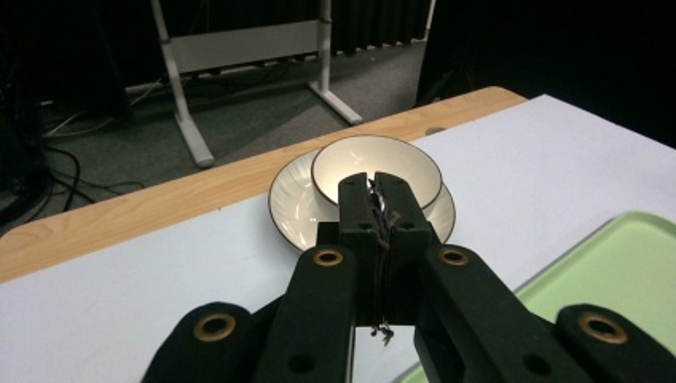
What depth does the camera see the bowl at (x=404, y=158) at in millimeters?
334
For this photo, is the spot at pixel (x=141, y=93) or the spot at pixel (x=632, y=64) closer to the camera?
spot at pixel (x=632, y=64)
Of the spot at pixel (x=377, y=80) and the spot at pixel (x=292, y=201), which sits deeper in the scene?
spot at pixel (x=377, y=80)
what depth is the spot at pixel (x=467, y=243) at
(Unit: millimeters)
340
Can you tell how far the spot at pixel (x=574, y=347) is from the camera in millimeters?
55
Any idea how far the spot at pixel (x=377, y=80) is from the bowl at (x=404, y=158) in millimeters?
1891
